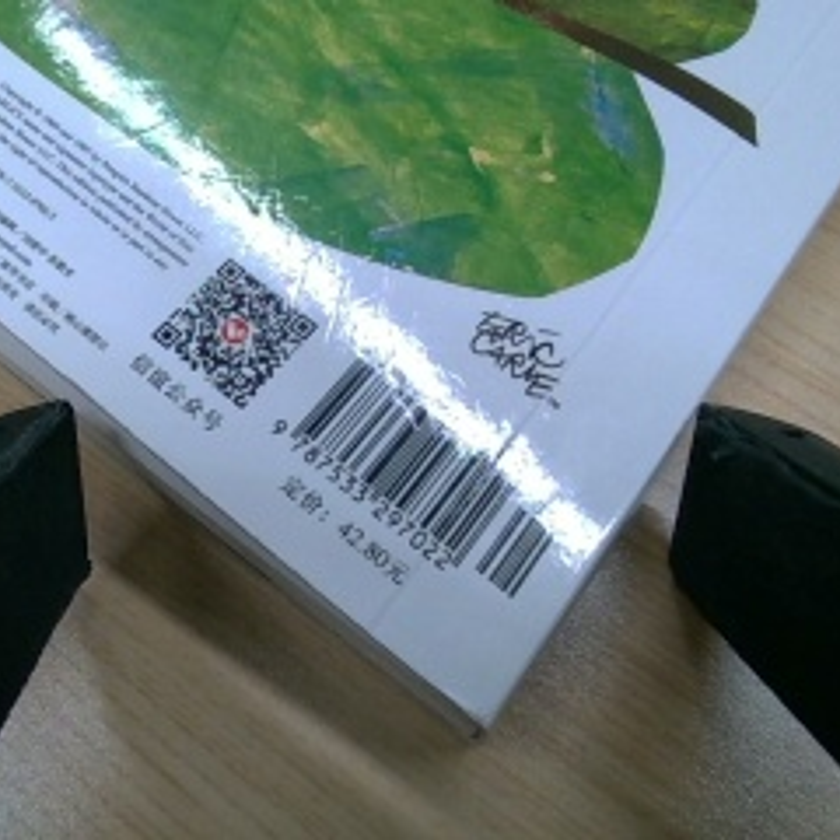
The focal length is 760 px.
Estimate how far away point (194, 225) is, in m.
0.10
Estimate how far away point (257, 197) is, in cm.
10.7
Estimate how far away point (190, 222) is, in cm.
10.6
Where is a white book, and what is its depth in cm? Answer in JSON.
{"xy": [379, 243], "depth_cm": 10.5}
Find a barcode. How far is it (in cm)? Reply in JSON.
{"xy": [369, 425], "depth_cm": 9.7}
